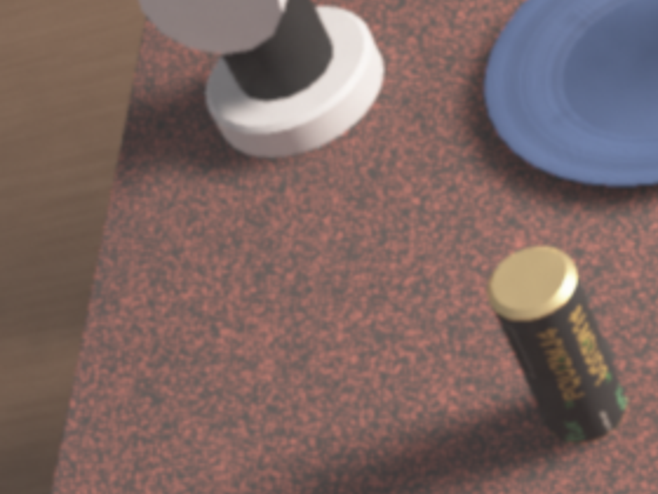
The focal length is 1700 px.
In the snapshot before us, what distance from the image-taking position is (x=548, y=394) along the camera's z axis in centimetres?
100.9

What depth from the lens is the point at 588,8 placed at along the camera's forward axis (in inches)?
51.04

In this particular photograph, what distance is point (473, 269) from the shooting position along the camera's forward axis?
117.4 centimetres

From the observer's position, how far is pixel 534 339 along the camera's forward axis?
969mm

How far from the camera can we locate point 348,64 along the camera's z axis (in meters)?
1.312

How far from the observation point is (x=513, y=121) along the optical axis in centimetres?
123.5

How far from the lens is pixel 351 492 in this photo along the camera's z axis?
3.567 ft

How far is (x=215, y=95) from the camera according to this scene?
134.7 cm
